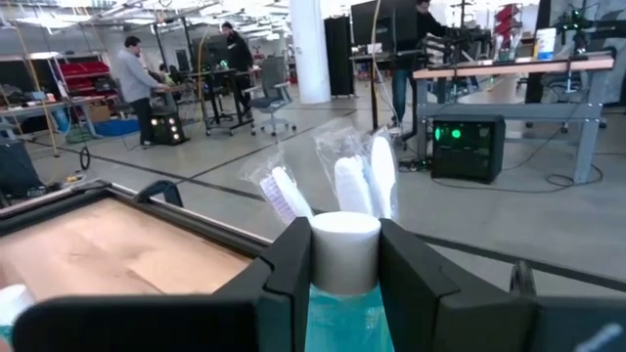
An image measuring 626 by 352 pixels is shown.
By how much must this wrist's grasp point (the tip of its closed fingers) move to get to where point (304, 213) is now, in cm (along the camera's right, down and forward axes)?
(-1.5, 0.2, 6.6)

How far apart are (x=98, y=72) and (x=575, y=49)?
20.725 feet

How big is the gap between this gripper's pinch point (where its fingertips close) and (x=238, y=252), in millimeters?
339

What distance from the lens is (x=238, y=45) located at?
479.0cm

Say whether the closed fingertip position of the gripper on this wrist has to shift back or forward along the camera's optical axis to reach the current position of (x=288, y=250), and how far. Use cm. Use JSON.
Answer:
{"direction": "back", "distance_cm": 3.1}

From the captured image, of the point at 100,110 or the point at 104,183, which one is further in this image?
the point at 100,110

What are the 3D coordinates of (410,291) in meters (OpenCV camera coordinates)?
(0.022, 0.026, 0.073)

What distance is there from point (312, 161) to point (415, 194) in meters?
1.228

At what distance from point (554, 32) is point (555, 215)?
4.258 ft

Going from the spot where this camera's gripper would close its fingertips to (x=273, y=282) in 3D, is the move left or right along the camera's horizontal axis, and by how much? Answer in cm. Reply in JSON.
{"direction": "left", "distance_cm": 1.8}

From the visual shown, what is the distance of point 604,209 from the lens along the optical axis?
1.936m

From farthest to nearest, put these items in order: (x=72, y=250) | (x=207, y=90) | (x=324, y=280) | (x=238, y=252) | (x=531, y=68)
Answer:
1. (x=207, y=90)
2. (x=531, y=68)
3. (x=72, y=250)
4. (x=238, y=252)
5. (x=324, y=280)

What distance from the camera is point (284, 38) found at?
5783mm

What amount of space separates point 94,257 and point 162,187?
0.607 feet

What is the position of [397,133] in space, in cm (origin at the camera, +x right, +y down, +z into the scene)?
(92.8, -47.7, 349.9)

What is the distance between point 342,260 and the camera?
8.8 centimetres

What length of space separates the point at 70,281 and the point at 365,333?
0.451 meters

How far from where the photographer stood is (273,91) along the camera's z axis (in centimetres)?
437.5

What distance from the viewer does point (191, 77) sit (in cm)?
481.6

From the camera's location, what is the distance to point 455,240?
1.820 m

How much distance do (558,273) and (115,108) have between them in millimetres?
6099

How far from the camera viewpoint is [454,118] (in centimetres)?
252.7

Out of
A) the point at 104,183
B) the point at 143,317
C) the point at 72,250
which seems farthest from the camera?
the point at 104,183

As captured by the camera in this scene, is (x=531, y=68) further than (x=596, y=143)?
No

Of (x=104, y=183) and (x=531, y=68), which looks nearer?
(x=104, y=183)

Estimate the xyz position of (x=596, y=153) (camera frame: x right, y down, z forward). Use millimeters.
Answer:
(2500, -210, 2786)

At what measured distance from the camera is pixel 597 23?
2.320 metres
